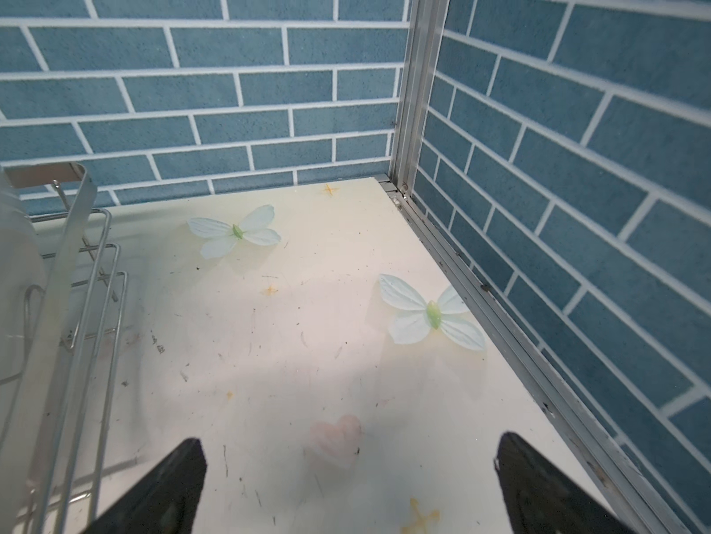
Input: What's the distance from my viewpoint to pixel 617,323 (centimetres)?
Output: 24.6
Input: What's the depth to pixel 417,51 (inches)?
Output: 16.3
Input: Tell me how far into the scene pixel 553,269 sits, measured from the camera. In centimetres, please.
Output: 29.3
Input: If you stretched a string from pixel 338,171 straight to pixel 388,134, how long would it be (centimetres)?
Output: 9.5
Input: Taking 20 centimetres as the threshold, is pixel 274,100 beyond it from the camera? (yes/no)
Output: Yes.
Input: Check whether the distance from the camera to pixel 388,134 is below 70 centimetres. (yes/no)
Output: Yes.
